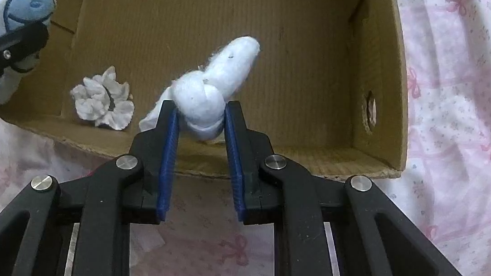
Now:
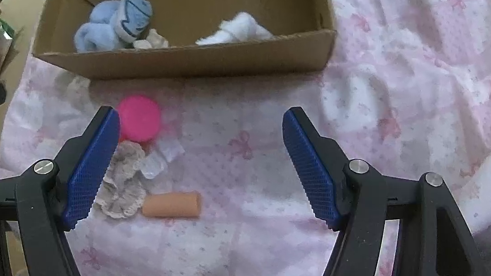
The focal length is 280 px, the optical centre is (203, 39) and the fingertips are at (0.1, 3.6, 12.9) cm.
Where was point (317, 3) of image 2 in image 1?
[364, 62]
